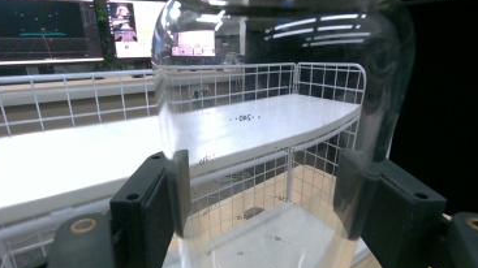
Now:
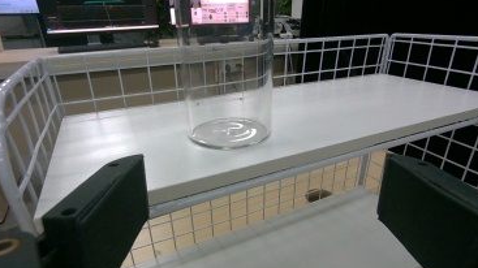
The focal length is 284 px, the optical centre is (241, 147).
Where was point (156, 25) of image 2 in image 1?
[101, 58]
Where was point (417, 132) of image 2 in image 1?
[305, 140]
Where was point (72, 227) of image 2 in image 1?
on the gripper
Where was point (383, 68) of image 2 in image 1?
[295, 88]
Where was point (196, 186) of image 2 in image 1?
[90, 190]
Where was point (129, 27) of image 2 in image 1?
[71, 60]
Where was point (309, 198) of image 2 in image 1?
[245, 216]
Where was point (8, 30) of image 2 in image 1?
out of view
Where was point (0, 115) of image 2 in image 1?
out of view
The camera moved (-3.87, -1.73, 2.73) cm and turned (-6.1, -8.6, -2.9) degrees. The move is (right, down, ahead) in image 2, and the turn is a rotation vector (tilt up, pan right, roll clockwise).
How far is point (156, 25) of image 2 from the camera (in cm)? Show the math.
Same point in image 1: (101, 58)
Lens distortion: small
With the camera's turn undone = (101, 58) rotated by (6.1, 8.6, 2.9) degrees = (152, 24)
Parallax in x = 152 - 156 = -4 px, too small to triangulate
Depth ≈ 164.7 cm
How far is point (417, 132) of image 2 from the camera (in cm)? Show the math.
Same point in image 1: (305, 140)
Lens distortion: small
With the camera's turn undone = (305, 140) rotated by (6.1, 8.6, 2.9) degrees = (354, 113)
Parallax in x = 354 - 417 = -63 px
Pixels from centre = 354 - 241 = 113 px
Depth = (focal length × move right - pixels from centre × move ahead) / parallax = (284 × (-3.87) - 113 × 2.73) / (-63) = (-1099.08 - 308.49) / (-63) = -1407.57 / (-63) = 22.3 cm
